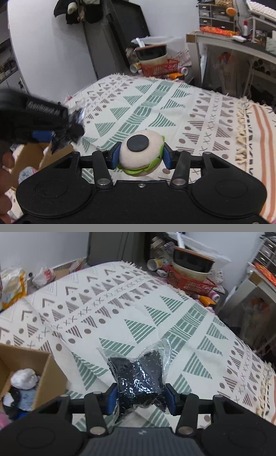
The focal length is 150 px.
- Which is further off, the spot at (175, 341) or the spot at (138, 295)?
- The spot at (138, 295).
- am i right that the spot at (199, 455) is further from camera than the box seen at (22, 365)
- No.
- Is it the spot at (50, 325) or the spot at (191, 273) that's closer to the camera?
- The spot at (50, 325).
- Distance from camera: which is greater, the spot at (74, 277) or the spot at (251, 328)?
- The spot at (251, 328).
